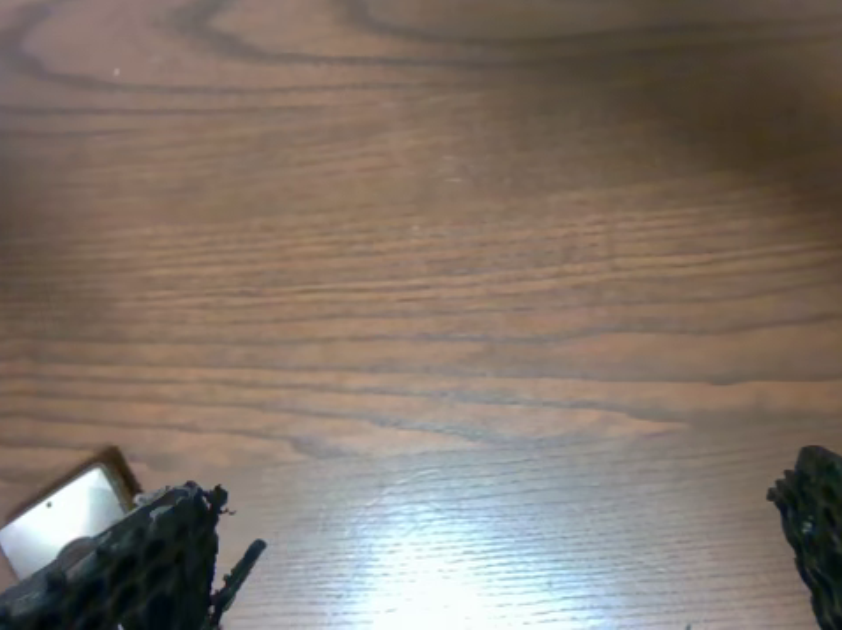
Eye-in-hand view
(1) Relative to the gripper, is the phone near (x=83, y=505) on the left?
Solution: yes
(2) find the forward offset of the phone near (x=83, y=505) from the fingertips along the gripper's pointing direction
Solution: 16.0 centimeters
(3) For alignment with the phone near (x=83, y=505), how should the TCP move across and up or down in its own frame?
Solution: left 21.3 centimeters; down 15.1 centimeters
